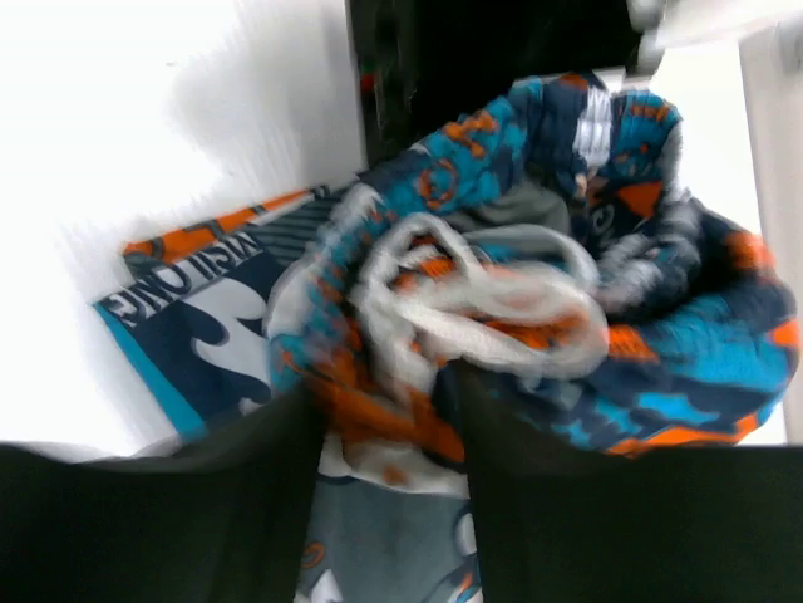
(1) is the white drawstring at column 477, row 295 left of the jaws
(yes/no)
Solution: No.
